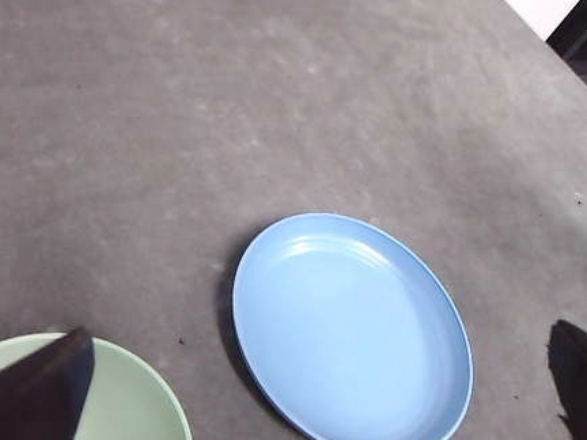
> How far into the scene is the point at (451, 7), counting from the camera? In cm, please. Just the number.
96.2
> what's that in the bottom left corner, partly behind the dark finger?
it's a pale green round dish, partly cut off by the edge of the picture.
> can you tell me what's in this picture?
a light blue oval-looking plate and part of a pale green dish sit on a mottled grey surface, with dark gripper fingers at the left and right edges.
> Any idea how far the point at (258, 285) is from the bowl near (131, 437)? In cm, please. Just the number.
14.2
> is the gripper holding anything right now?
no, its fingers are wide apart and it doesn't look like it's holding anything.
